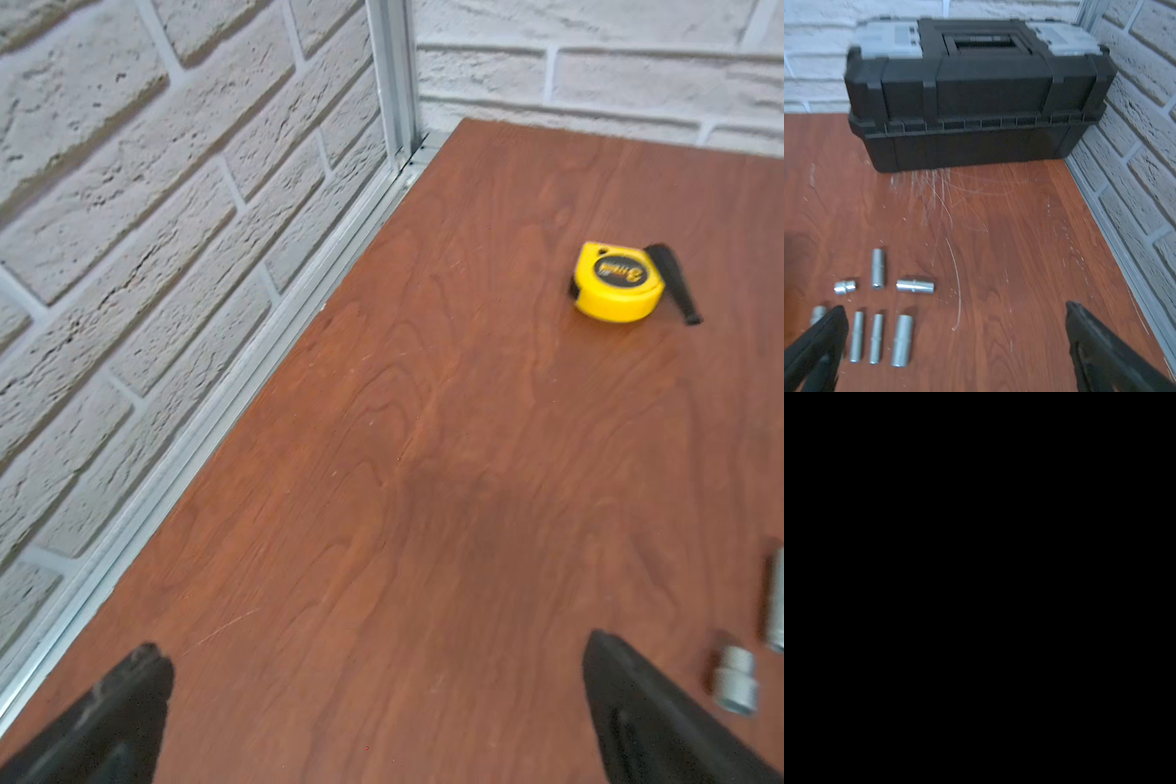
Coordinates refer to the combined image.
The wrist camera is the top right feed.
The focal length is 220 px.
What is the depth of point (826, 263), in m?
0.32
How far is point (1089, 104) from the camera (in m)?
0.37
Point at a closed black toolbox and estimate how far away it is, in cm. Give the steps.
Location: (975, 95)
Endpoints: (849, 98), (1114, 76)
Apparent size = sqrt((1114 - 849)^2 + (98 - 76)^2) = 266 px
True size ≈ 40.0 cm
Depth = focal length * true size / apparent size = 220 * 40.0 / 266 = 33.1 cm
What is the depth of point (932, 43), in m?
0.34
